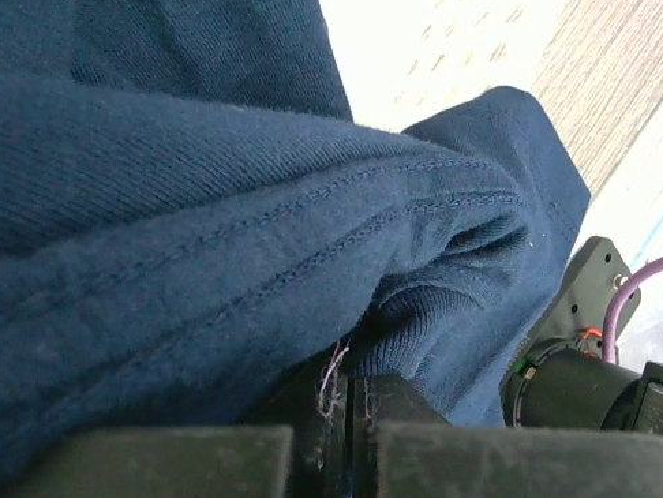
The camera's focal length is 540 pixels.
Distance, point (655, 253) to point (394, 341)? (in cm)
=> 32.9 centimetres
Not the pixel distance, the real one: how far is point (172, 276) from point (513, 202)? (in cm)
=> 8.8 centimetres
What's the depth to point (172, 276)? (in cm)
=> 7.5 centimetres
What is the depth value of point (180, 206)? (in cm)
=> 8.0 centimetres
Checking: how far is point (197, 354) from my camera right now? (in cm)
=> 8.0 centimetres
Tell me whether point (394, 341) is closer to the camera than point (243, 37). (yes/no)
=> Yes
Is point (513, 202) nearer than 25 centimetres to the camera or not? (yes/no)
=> Yes
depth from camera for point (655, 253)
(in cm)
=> 36.1 centimetres
